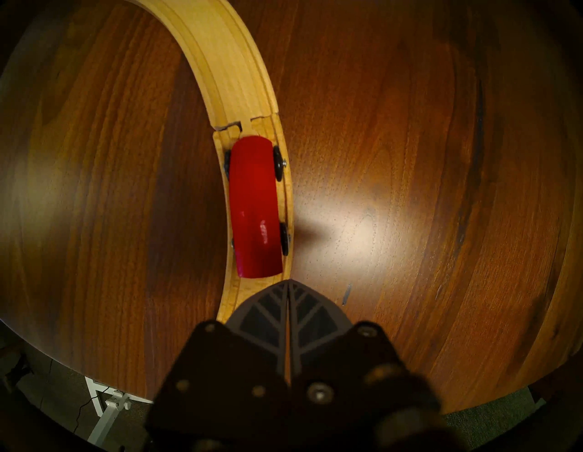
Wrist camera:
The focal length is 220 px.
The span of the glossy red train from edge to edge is 2.5cm.
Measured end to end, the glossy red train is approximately 7.6cm.
